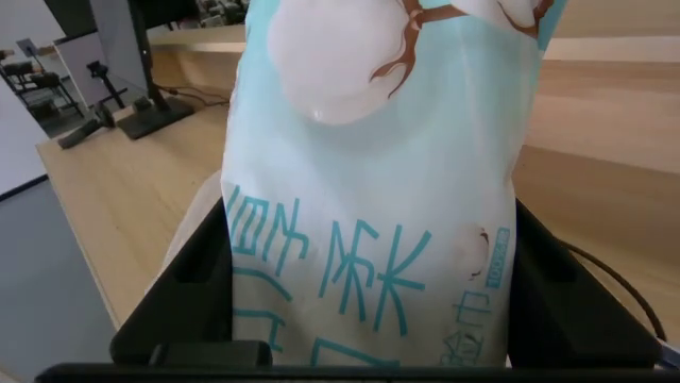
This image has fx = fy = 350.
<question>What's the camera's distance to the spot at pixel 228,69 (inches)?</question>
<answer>Roughly 38.1in.</answer>
